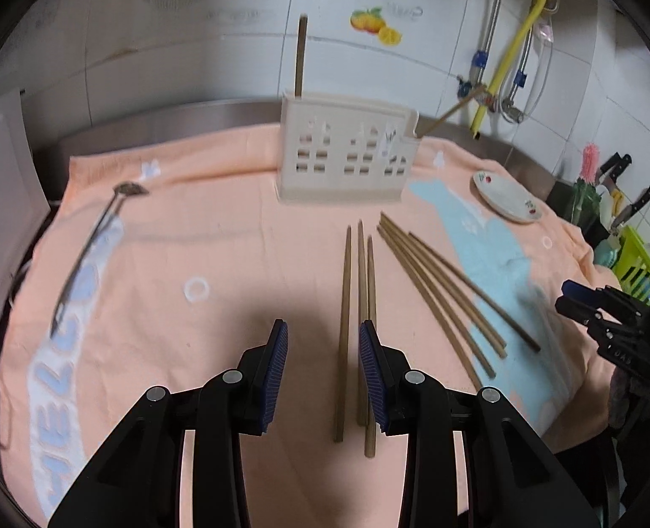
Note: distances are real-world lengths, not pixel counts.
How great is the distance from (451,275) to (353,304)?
0.142 metres

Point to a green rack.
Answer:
(635, 264)

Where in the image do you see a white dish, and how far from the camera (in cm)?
[507,196], 49.8 cm

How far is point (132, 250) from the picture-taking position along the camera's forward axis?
0.225 meters

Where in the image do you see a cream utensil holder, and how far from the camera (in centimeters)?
[344, 151], 30.0 centimeters

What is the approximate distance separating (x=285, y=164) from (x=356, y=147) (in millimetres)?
91

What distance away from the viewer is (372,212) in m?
0.359

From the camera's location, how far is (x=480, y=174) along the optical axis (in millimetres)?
506

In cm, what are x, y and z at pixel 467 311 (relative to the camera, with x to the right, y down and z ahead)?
(15.9, 5.3, 25.5)

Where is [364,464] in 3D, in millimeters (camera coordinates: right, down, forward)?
(29, 144, 145)

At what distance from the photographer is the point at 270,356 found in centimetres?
9.0

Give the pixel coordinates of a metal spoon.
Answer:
(88,246)

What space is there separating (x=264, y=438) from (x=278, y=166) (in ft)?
1.038

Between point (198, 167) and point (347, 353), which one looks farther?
point (198, 167)

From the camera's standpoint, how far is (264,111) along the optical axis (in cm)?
34.4

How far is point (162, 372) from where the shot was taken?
16.3 centimetres

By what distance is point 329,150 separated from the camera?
296mm

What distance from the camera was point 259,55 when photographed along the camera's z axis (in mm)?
291

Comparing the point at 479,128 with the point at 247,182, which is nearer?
the point at 247,182

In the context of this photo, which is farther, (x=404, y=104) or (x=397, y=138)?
(x=404, y=104)

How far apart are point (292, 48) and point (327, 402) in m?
0.456
